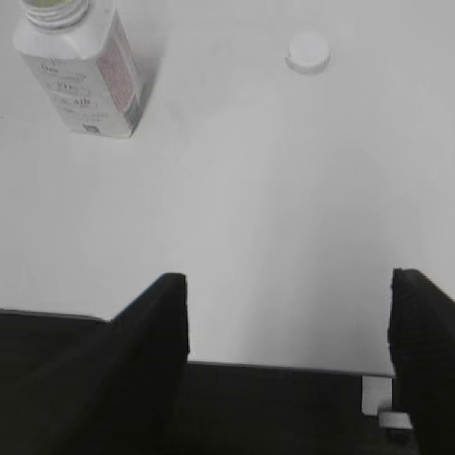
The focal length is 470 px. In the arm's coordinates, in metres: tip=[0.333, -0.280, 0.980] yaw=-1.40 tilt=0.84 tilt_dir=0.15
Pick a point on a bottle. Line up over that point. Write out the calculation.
Bottle: at (70, 38)
Where the gripper would land: (281, 373)
Offset right in the picture: about -0.131 m
Offset up in the picture: about 0.191 m
Picture right, in the arm's axes = (cos(yaw), sin(yaw)) = (cos(-1.40), sin(-1.40)) = (0.170, -0.985)
Picture up, in the arm's axes = (-sin(yaw), cos(yaw)) = (0.985, 0.170)
Move = offset right * picture right + offset up * picture up = -0.131 * (0.170, -0.985) + 0.191 * (0.985, 0.170) = (0.166, 0.162) m
Target = tip + move = (0.333, -0.280) + (0.166, 0.162) = (0.499, -0.118) m
Length of the move = sqrt(0.166^2 + 0.162^2) = 0.232 m
Lined up before the move (within 0.02 m)? 0.232 >= 0.02, so no
